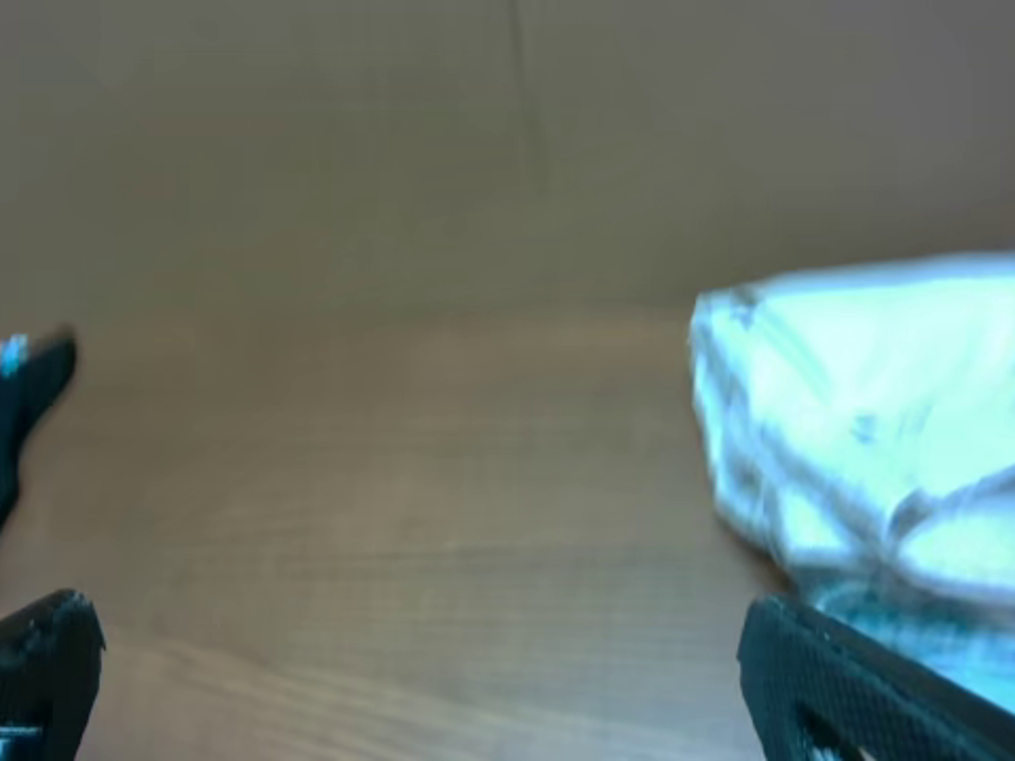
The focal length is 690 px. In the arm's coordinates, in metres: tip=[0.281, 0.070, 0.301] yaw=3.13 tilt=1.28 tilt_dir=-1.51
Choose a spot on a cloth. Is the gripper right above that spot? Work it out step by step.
Cloth: pixel (897, 379)
Spot straight below the gripper: below the image
Gap right in the image ~ 0.228 m
Gap up in the image ~ 0.254 m
Image right, in the arm's axes = (cos(yaw), sin(yaw)) = (cos(3.13), sin(3.13)) = (-1.000, 0.012)
Image up, in the arm's axes = (-sin(yaw), cos(yaw)) = (-0.012, -1.000)
Move = gap right * image right + gap up * image up = 0.228 * (-1.000, 0.012) + 0.254 * (-0.012, -1.000) = (-0.231, -0.251) m
Target = tip + move = (0.281, 0.070) + (-0.231, -0.251) = (0.050, -0.181) m
Length of the move = sqrt((-0.231)**2 + (-0.251)**2) = 0.341 m
Lined up (within 0.02 m)? 0.341 >= 0.02, so no
